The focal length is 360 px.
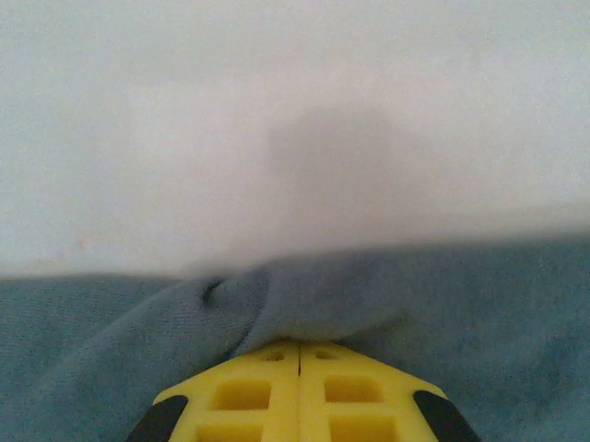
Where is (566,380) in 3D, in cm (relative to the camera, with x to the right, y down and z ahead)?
(6.5, 3.8, 8.6)

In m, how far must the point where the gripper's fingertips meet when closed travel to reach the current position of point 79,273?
0.062

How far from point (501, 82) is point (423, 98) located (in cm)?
1.7

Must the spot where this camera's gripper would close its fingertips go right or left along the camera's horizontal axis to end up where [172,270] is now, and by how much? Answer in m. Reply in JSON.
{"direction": "left", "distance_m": 0.033}

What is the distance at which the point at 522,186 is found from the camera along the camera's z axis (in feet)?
0.269

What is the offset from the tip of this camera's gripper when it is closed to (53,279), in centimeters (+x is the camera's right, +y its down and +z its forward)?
(-6.6, -1.9, 0.2)

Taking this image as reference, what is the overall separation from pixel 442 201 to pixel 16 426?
117 millimetres

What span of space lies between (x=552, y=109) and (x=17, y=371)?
0.144 m

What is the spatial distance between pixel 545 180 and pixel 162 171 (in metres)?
0.089

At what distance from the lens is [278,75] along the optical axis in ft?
0.268

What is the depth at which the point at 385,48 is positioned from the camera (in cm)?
7.9

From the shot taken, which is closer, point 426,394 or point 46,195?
point 426,394

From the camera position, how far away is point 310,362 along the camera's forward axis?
0.076m

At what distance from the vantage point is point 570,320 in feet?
0.278

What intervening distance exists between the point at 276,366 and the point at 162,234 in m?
0.043

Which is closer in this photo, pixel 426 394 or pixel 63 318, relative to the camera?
pixel 426 394

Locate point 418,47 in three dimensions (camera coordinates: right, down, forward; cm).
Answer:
(2.7, -3.8, 7.8)

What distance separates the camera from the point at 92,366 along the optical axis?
8.7 centimetres

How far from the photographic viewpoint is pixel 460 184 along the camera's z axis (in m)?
0.083

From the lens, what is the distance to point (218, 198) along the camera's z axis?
0.088 metres

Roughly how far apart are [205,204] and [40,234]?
0.045 metres

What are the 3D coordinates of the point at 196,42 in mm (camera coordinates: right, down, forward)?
(-22, -40, 82)

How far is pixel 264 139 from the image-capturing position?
85 mm
